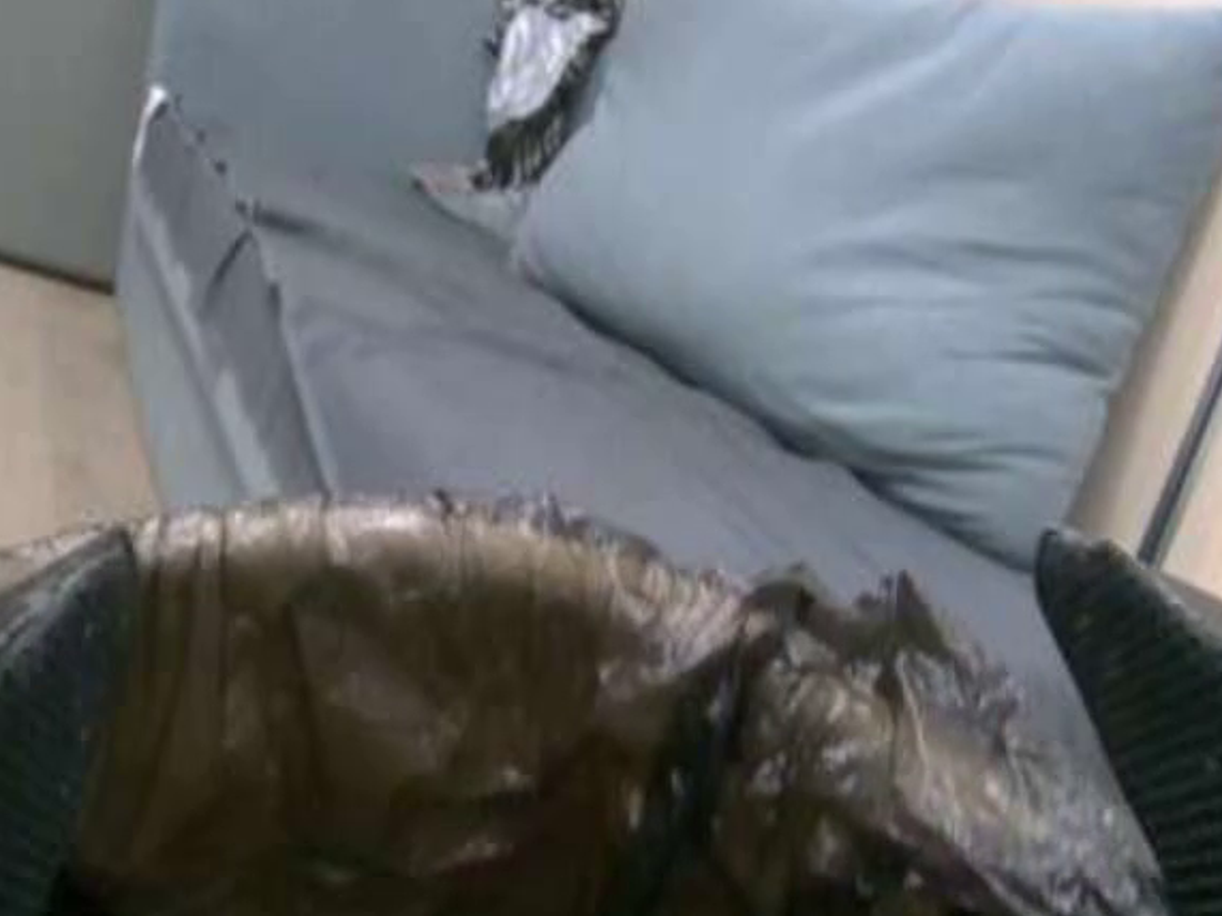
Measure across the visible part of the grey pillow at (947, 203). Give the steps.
Physical size ≈ 59.4 cm
Opposite edges: (610, 55), (1158, 296)
Size in the image = √((1158 − 610)² + (296 − 55)²) = 599 px
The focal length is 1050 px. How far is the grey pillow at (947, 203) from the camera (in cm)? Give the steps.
Depth = focal length × physical size / size in the image = 1050 × 59.4 / 599 = 104.1 cm
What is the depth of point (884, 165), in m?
0.99
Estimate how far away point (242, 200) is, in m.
0.85
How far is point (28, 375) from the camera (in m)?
1.30
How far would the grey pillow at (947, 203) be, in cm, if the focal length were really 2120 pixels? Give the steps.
Depth = focal length × physical size / size in the image = 2120 × 59.4 / 599 = 210.2 cm
